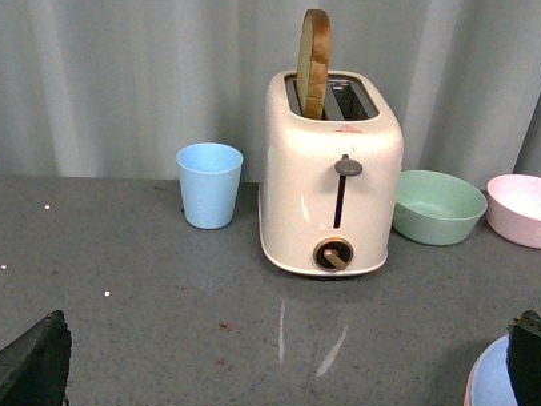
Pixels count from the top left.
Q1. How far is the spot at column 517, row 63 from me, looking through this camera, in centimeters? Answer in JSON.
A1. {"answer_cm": 66.4}

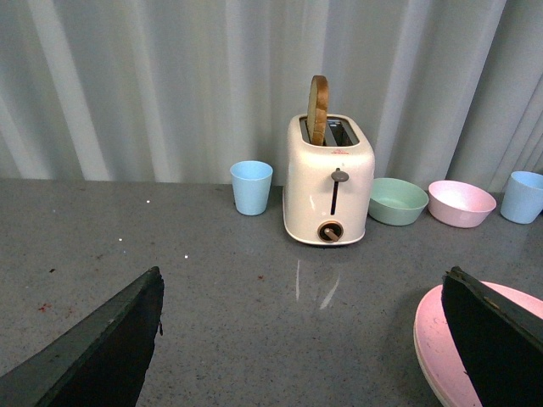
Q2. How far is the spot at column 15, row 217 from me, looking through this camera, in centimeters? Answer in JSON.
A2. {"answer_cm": 61.4}

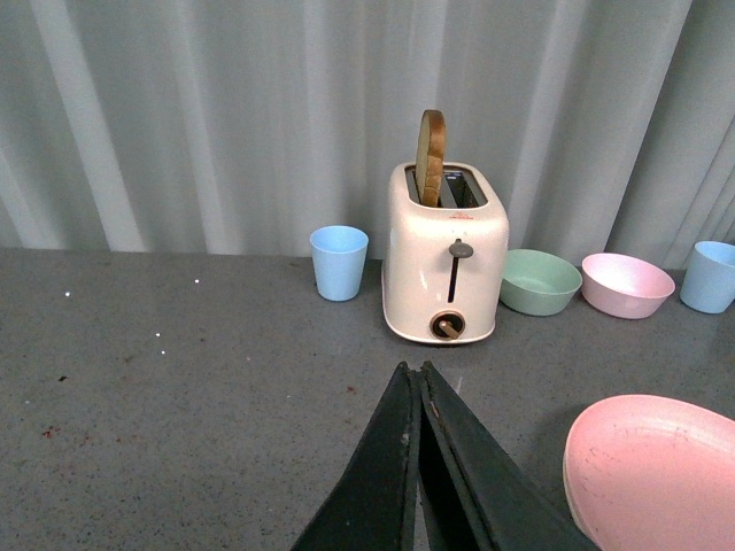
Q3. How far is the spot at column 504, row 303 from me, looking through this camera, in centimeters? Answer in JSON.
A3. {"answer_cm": 63.8}

